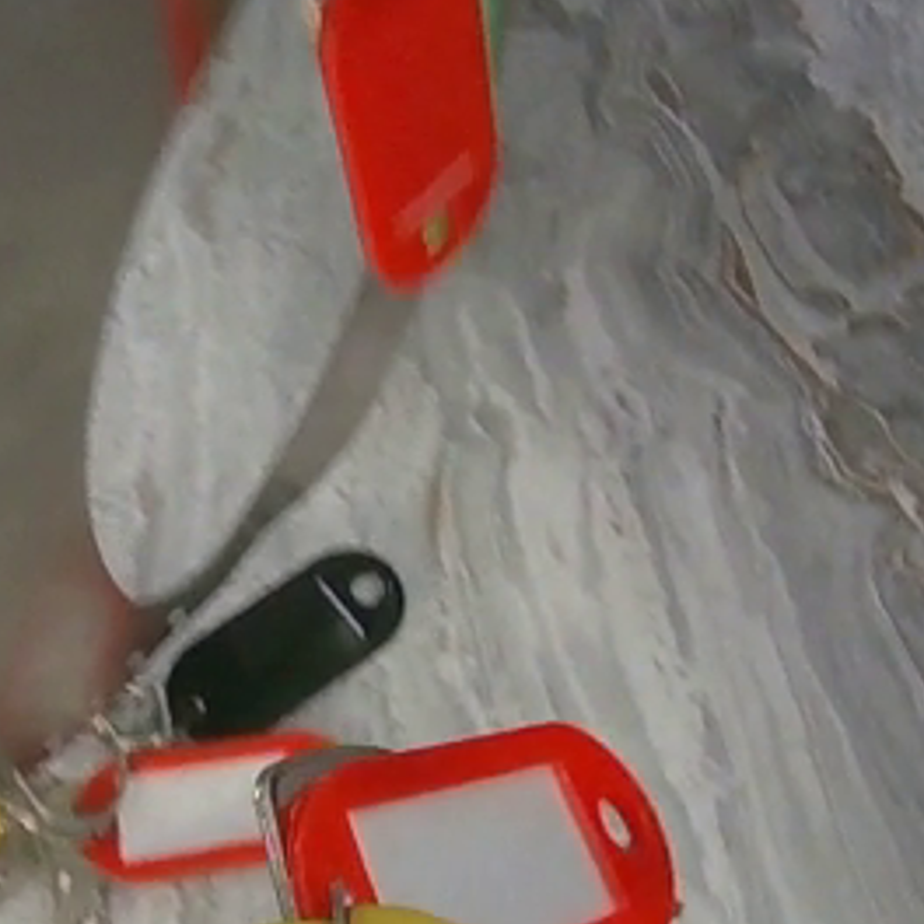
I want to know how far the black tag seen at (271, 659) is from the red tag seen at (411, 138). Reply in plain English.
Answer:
Estimated: 13.0cm.
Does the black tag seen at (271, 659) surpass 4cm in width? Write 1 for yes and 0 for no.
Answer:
0
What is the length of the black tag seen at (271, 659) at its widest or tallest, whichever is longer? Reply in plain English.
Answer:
I'd say 5.0cm.
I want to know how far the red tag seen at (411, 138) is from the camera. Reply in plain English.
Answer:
Its depth is about 14.0cm.
